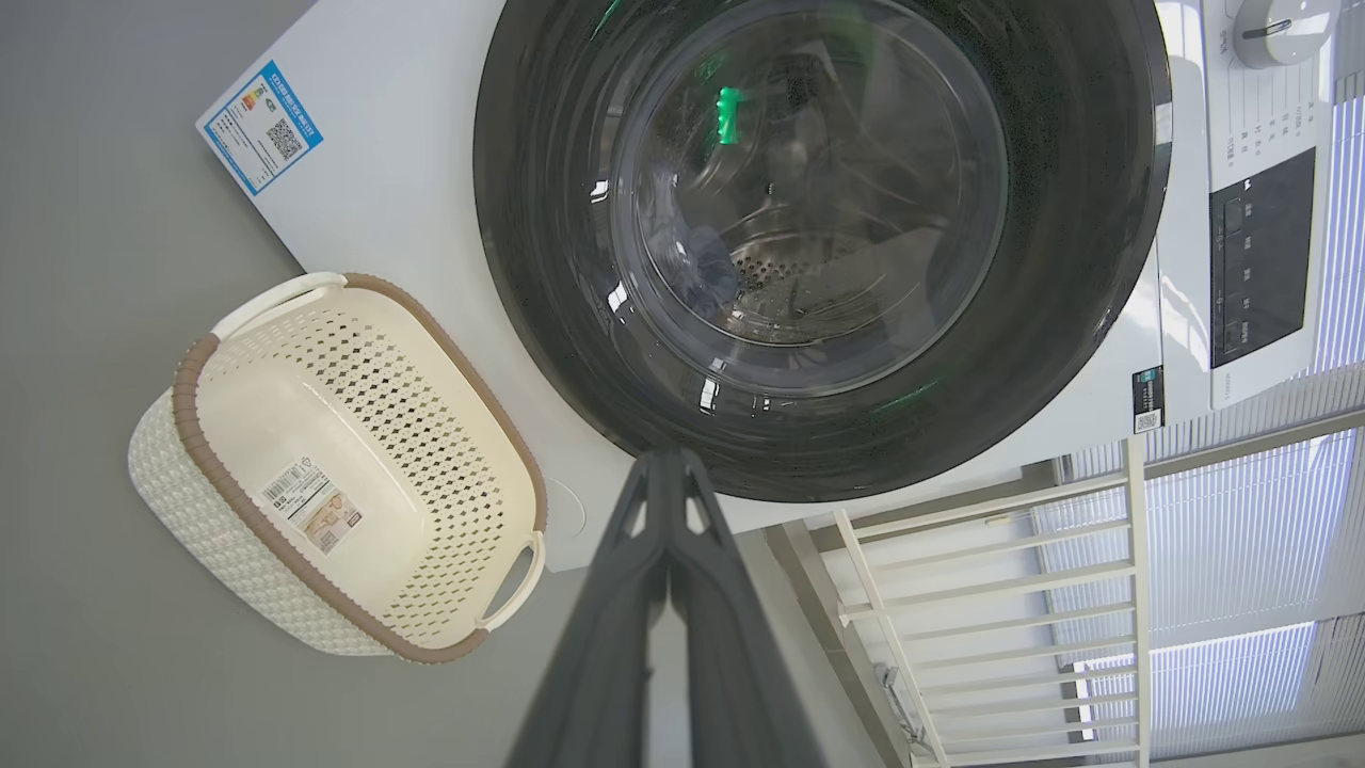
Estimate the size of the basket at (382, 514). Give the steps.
True size ≈ 28.1 cm
Edges: (215, 328), (488, 632)
Apparent size = √((488 - 215)² + (632 - 328)²) = 409 px
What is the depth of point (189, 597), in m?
0.35
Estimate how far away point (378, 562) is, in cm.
47.9
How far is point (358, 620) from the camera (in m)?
0.33
